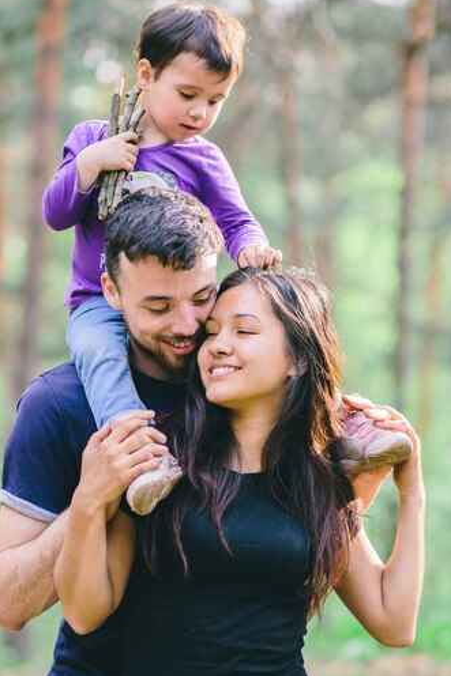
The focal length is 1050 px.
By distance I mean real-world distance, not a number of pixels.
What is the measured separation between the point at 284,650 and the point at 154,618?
0.33m

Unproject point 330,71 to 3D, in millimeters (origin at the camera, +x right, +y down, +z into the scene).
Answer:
(1541, -3924, 15471)

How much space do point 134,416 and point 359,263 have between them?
2545cm

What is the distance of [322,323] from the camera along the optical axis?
2.87 m

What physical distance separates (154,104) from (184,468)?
1.28 m

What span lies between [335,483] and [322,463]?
0.07m

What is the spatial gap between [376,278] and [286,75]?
15696 mm

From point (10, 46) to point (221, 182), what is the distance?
426 inches

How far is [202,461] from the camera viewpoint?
2699 millimetres

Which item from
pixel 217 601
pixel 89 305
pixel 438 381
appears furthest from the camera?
pixel 438 381

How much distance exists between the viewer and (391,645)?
2976mm

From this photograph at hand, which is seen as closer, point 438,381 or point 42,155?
point 42,155

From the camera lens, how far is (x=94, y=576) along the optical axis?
2.50 metres

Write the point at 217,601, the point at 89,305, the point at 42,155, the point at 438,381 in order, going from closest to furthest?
the point at 217,601 → the point at 89,305 → the point at 42,155 → the point at 438,381

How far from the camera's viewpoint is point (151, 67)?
3391mm

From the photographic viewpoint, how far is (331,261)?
21.3 metres

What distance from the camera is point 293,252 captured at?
15260mm

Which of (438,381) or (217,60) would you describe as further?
(438,381)

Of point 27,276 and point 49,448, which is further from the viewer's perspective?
point 27,276

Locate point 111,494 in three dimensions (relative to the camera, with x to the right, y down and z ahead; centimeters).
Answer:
(-27, 37, 249)

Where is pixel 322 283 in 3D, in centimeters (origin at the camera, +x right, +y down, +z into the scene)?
(28, -16, 302)

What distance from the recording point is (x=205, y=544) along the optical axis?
253 centimetres

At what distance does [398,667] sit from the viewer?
894cm
